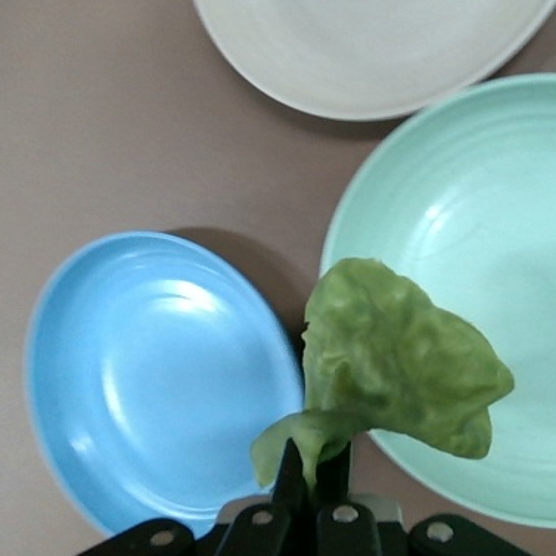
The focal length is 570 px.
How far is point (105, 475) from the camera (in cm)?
37.2
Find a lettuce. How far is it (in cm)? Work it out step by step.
Position in the image: (393, 363)
Edges: (303, 366), (490, 438)
Size in pixels = sqrt((490 - 303)**2 + (438 - 366)**2) = 200 px
Real size ~ 5.9 cm
Distance = focal length * real size / size in pixels = 570 * 5.9 / 200 = 16.8 cm
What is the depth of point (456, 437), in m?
0.165
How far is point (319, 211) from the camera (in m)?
0.316
